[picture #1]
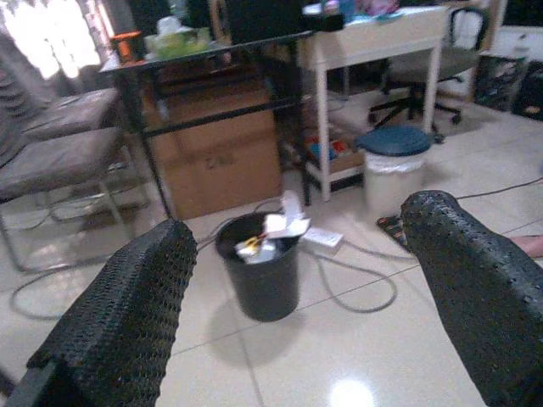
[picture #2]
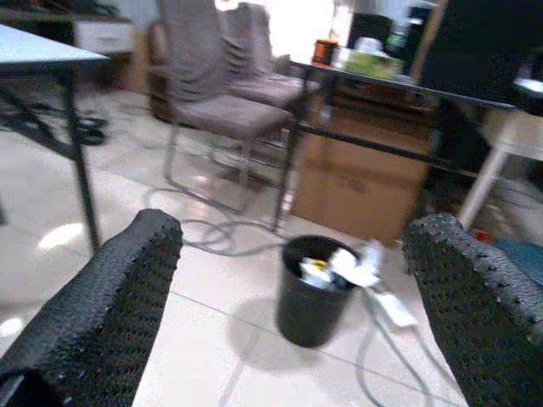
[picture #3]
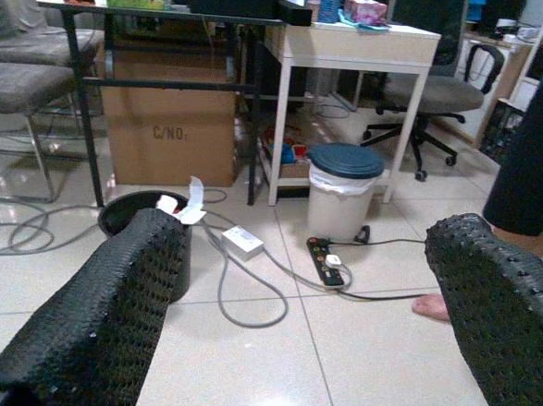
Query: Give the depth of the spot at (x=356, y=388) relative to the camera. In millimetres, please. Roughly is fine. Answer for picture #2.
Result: 924 millimetres
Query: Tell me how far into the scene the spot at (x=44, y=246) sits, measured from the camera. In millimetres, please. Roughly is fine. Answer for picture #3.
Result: 1240 millimetres
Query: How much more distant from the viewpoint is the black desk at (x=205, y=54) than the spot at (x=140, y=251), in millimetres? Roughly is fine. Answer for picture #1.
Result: 1033 millimetres
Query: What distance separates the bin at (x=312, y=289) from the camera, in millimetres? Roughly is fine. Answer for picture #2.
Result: 878 millimetres
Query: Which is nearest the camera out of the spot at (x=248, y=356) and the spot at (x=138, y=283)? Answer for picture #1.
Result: The spot at (x=138, y=283)
